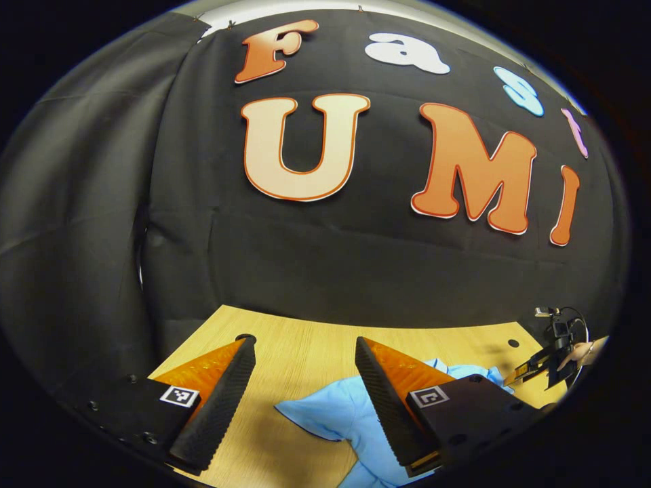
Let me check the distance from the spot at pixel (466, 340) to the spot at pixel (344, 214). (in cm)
Just about 43.1 centimetres.

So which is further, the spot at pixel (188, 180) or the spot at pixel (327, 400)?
The spot at pixel (188, 180) is further.

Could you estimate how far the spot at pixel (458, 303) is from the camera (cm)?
It's roughly 40.2 centimetres from the lens.

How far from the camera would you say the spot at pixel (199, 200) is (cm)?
Depth: 40.9 centimetres.

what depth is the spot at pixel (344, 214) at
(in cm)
39.0 centimetres or so.

